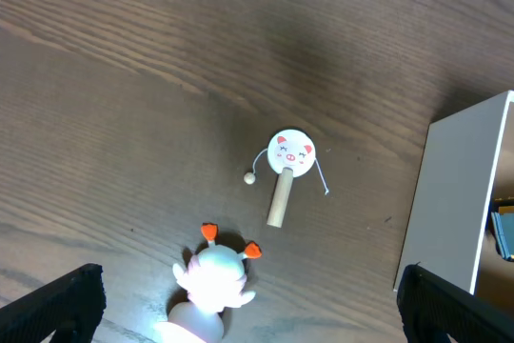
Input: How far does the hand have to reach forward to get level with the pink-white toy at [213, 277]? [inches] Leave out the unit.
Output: 5.1
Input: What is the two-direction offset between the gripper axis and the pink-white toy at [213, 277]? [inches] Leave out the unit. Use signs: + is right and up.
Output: (-1.1, -5.0)
